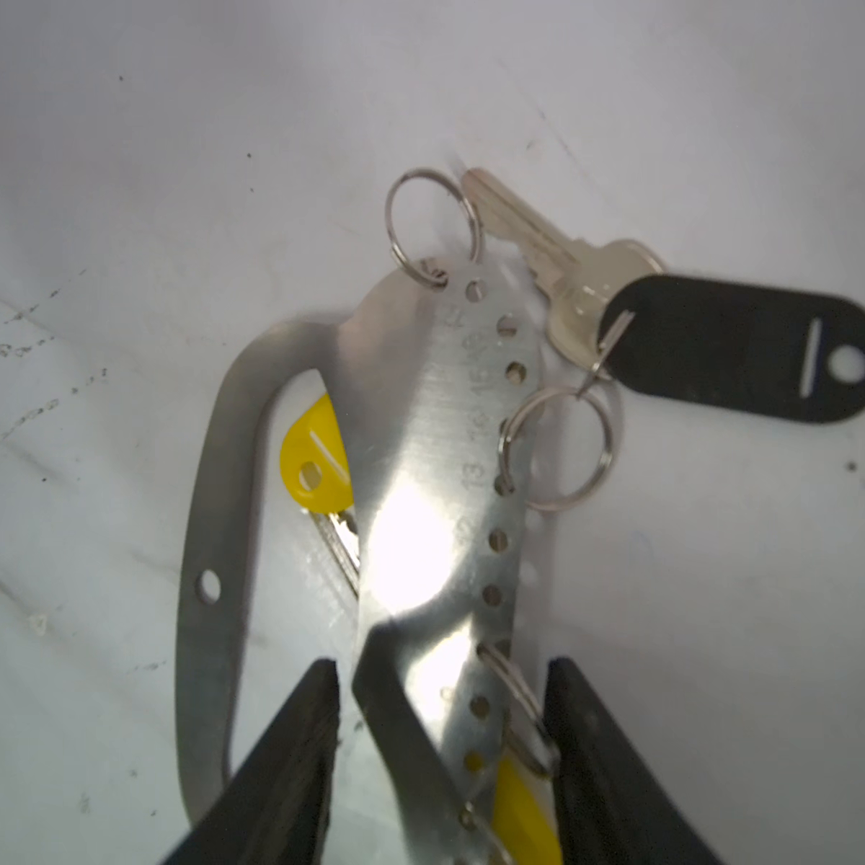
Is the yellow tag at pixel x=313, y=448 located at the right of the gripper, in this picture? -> no
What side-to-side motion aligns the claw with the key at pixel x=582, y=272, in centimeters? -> right by 3.2 centimeters
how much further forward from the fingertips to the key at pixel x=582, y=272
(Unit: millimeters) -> ~41 millimeters
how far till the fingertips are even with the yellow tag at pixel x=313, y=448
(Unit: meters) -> ~0.035 meters
